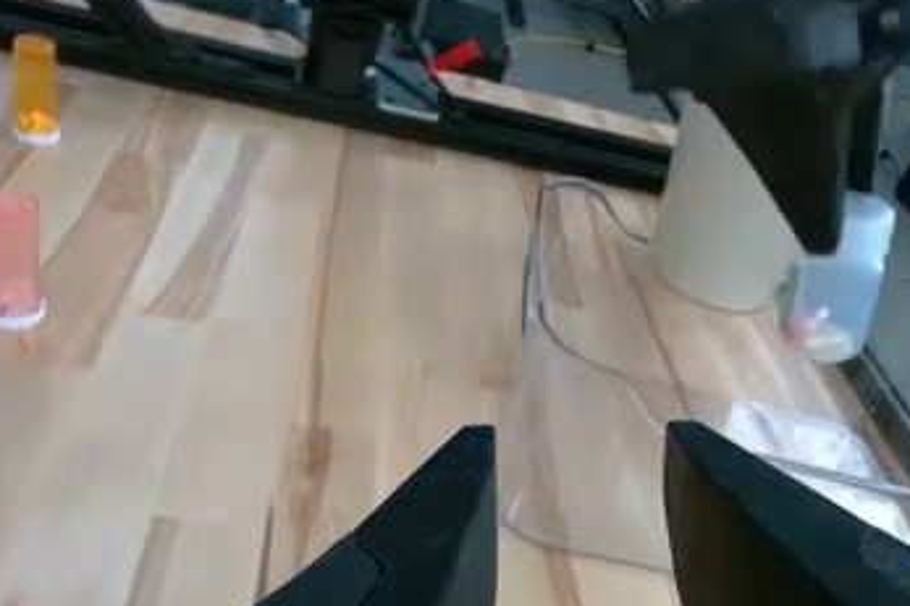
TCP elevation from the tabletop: 21.0cm
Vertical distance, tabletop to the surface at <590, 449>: 5.6cm
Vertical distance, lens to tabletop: 28.0cm
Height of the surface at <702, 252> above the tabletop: 3.6cm
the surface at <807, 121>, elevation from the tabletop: 20.9cm
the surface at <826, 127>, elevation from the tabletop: 21.0cm
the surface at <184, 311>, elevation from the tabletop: 0.0cm
